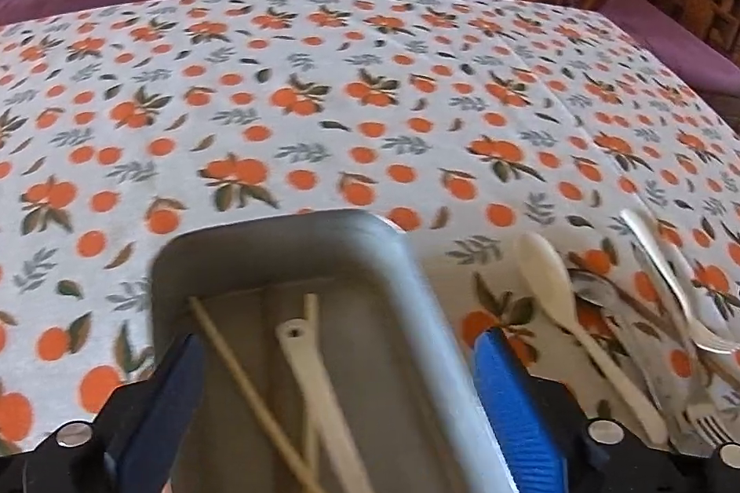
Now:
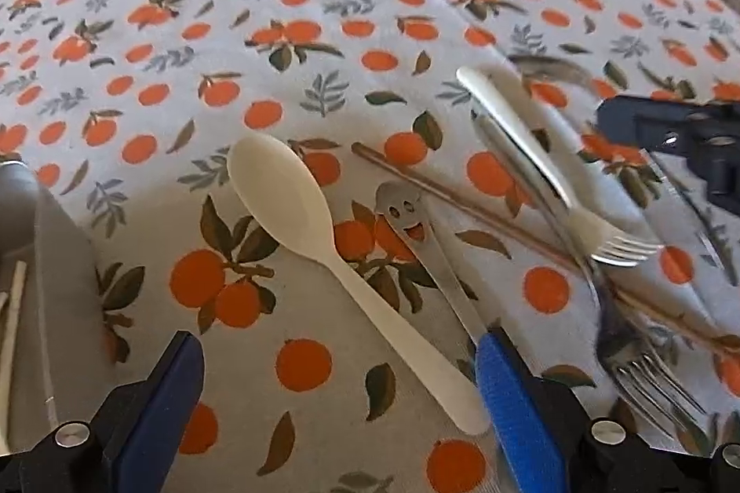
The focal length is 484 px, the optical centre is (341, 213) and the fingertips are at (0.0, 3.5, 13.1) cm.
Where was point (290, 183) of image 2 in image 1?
[556, 275]
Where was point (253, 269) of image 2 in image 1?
[520, 331]
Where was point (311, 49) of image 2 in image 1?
[521, 169]
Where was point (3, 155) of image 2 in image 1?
[244, 184]
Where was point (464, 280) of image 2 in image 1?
[641, 353]
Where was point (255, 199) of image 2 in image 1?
[538, 283]
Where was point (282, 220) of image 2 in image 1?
[554, 301]
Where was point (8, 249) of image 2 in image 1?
[292, 279]
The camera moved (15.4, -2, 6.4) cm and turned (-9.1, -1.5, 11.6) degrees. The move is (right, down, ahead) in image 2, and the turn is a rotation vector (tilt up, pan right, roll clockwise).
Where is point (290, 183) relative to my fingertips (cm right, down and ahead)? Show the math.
In image 1: (556, 275)
Lens distortion: too large to triangulate
Depth ≈ 20.7 cm
Right of the camera = (x - centre x) × depth / focal length = (290 - 341) × 20.7 / 484 = -2.2 cm
Down from the camera = (y - centre y) × depth / focal length = (183 - 213) × 20.7 / 484 = -1.3 cm
From the fingertips = (right, down, depth) - fingertips = (-2.2, -1.3, 20.7) - (0.0, 3.5, 13.1) = (-2.2, -4.8, 7.6) cm
Between the fingers? no
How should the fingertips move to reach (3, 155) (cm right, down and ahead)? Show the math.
In image 1: (244, 184)
Lens distortion: too large to triangulate
Depth ≈ 25.6 cm
Right of the camera ≈ -21.9 cm
Down from the camera ≈ -3.8 cm
From the fingertips = (right, down, depth) - fingertips = (-21.9, -3.8, 25.6) - (0.0, 3.5, 13.1) = (-21.9, -7.3, 12.5) cm
Between the fingers? no
